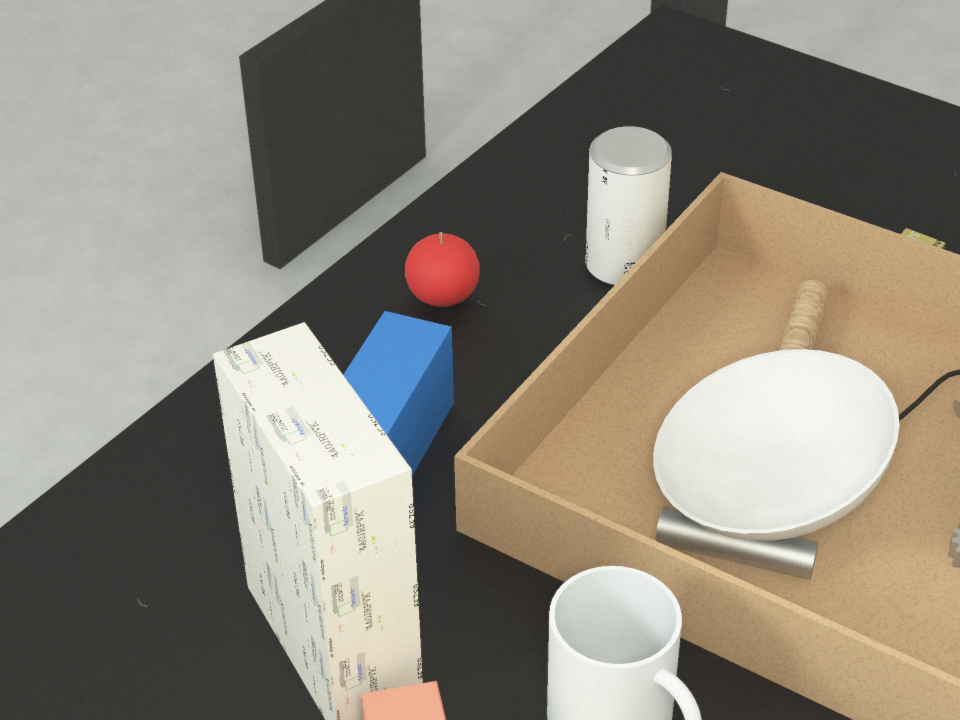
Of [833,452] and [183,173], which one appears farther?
[183,173]

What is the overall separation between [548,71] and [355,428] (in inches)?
97.57

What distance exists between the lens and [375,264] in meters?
1.486

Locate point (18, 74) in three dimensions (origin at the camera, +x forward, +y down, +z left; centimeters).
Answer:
(342.6, -56.2, 90.9)

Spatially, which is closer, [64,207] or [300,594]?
[300,594]

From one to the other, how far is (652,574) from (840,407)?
0.652 feet

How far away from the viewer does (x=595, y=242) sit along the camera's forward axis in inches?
56.68

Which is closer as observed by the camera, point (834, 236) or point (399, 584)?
point (399, 584)

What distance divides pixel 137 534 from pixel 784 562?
460mm

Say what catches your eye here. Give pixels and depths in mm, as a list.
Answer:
- can [625, 199]: 1394 mm
- box [322, 519]: 983 mm

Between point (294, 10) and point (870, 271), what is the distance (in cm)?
238.2

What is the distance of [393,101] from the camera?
9.947 feet

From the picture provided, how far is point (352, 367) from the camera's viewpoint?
49.98 inches

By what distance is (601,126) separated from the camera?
5.376 feet

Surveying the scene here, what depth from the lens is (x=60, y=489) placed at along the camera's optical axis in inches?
50.74

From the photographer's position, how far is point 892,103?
1.662 meters

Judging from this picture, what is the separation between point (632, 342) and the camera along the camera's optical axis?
140.1 centimetres

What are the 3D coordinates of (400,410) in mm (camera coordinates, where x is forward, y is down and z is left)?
(1234, 36, 56)
